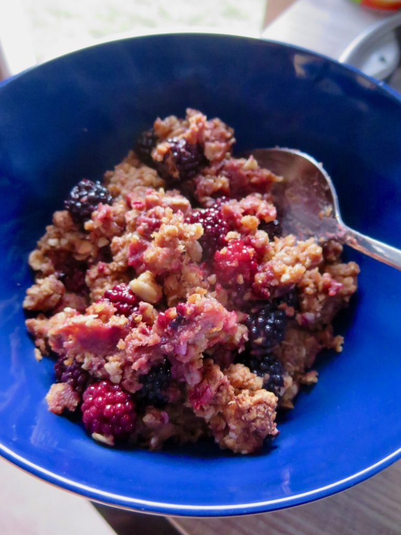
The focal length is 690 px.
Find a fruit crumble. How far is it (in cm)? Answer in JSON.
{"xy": [181, 296], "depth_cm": 24.0}
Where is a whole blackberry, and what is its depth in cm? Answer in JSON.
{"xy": [108, 410], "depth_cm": 22.2}
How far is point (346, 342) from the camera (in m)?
0.25
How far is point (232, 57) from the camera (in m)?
0.27
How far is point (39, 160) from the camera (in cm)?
26.5
